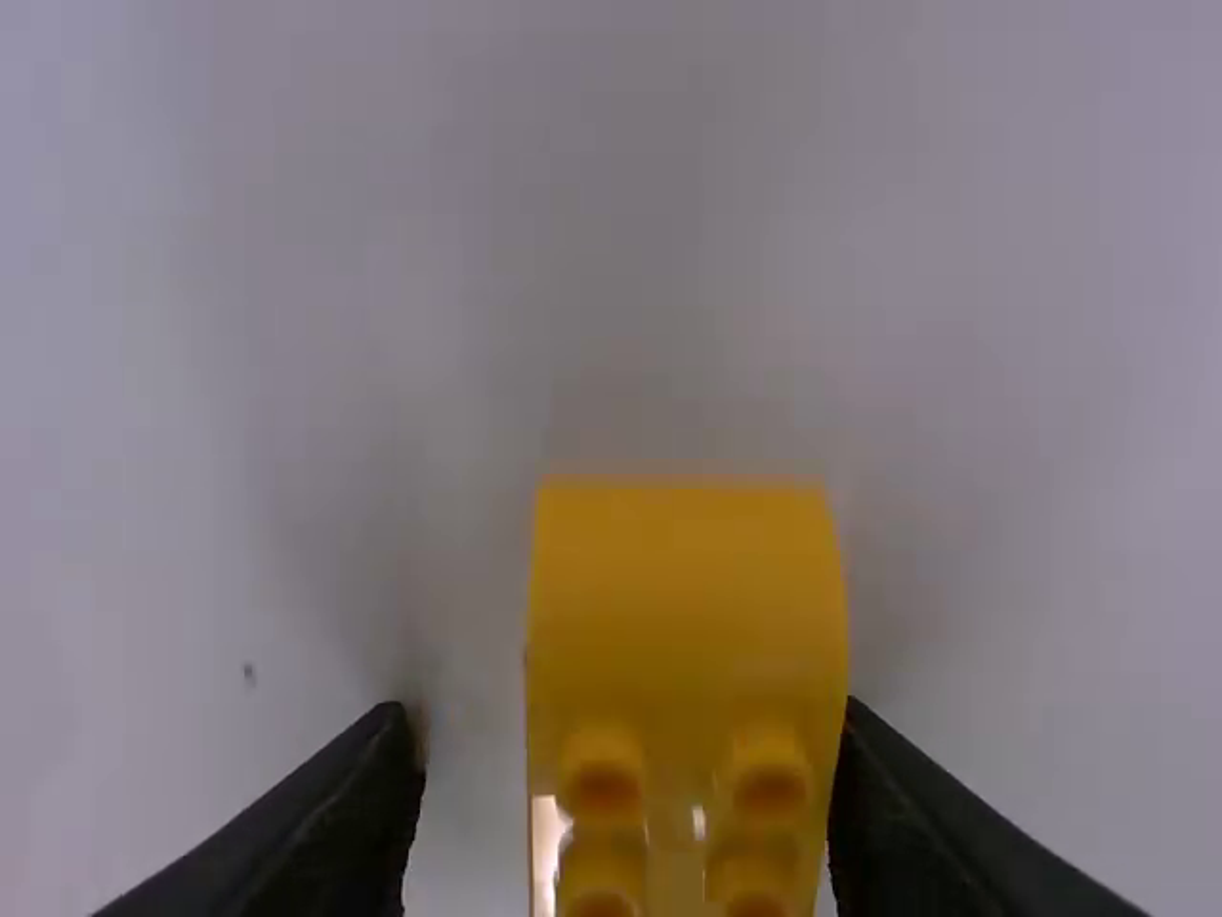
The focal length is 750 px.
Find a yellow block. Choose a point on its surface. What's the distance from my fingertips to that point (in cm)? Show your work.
Where the fingertips would meet: at (618, 742), depth ≈ 9.5 cm
Yellow block: at (688, 595), depth ≈ 7.3 cm
Ahead = object depth - fingertip depth = 7.3 - 9.5 = -2.2 cm
Right of the fingertips ≈ 0.7 cm
Down from the fingertips ≈ -2.2 cm
Straight-line distance = √(ahead² + right² + down²) = √((-2.2)² + 0.7² + (-2.2)²) = 3.2 cm
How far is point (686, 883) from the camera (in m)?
0.081
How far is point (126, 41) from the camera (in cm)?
7.0
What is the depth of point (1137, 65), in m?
0.072
